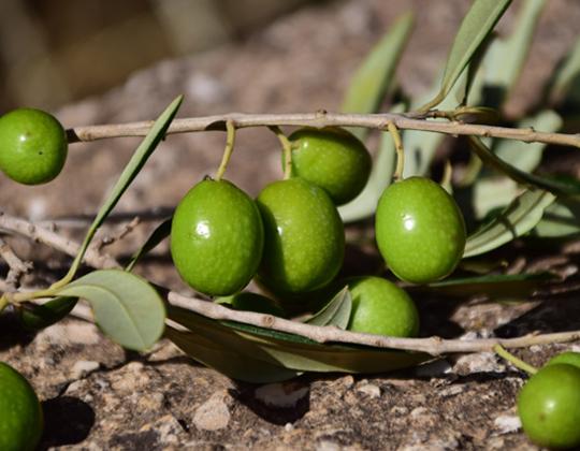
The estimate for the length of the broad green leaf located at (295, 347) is two inches.
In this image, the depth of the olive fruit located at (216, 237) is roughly eleven inches.
